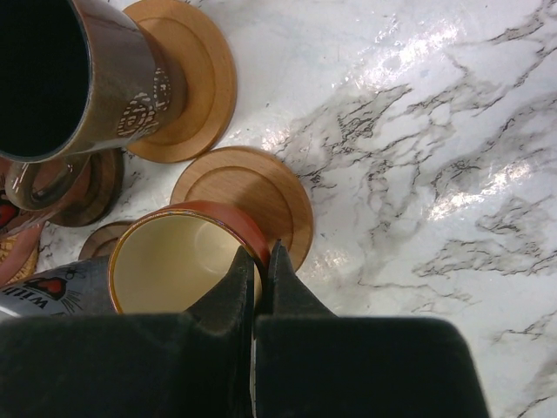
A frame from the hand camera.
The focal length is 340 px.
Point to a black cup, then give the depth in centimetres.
x=52, y=78, 15.8 cm
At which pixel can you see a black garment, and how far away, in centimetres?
I don't see the black garment anywhere in the frame.
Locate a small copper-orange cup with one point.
x=174, y=261
